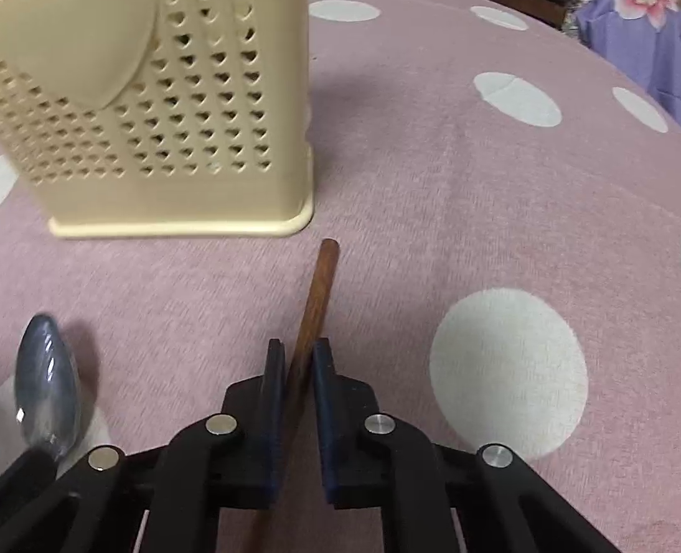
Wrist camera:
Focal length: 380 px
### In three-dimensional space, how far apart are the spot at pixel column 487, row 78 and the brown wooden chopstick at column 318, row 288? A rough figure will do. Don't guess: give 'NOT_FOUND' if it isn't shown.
220 mm

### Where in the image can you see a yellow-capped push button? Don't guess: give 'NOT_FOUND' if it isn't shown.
NOT_FOUND

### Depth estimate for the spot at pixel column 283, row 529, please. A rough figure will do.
100 mm

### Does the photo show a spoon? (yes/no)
yes

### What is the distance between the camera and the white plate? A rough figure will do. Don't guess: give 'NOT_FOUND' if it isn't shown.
NOT_FOUND

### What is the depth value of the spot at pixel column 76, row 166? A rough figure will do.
118 mm

